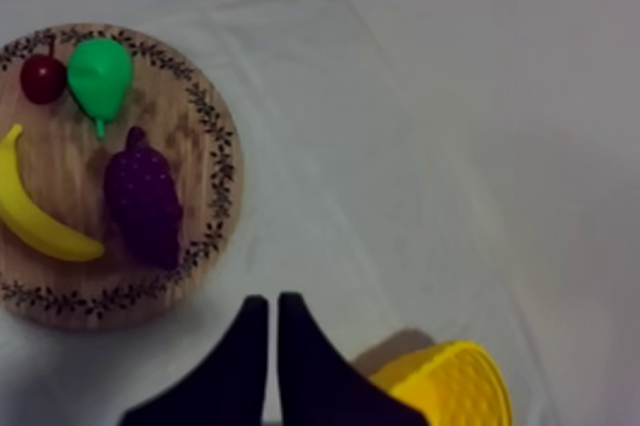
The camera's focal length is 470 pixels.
How far is it from the grapes located at [144, 201] over to the basket located at [453, 390]?
Answer:
38.8 centimeters
How far does the camera sit from the grapes?
Answer:
37.9 centimeters
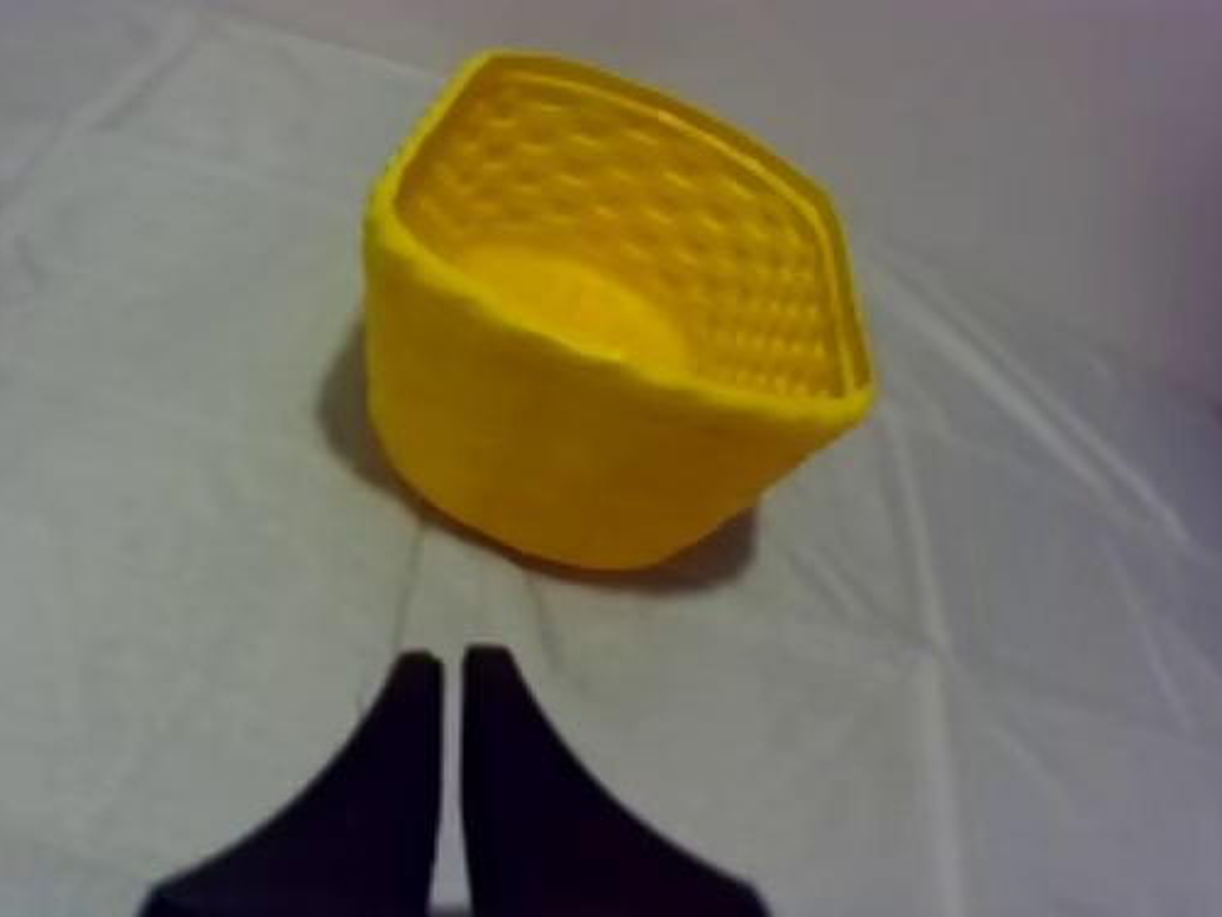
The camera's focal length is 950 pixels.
How far does the camera sit from the yellow basket?
Answer:
29.1 centimeters
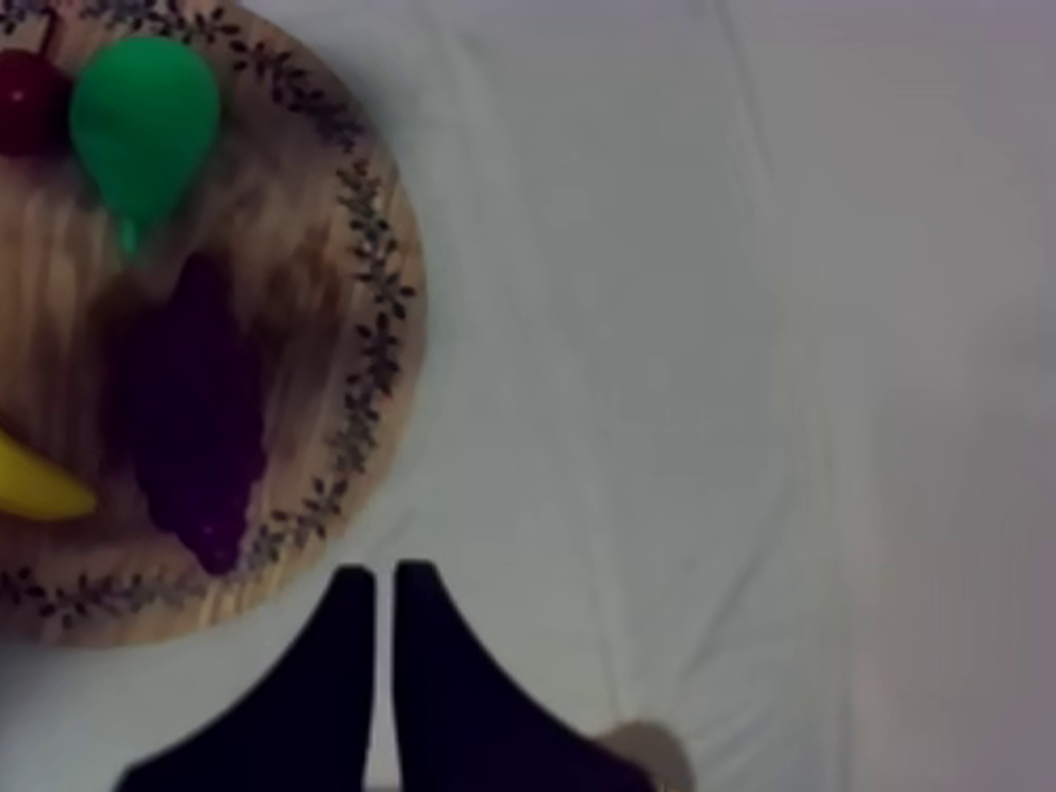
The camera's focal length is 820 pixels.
How far does the camera sit from the grapes?
Answer:
31.3 centimeters
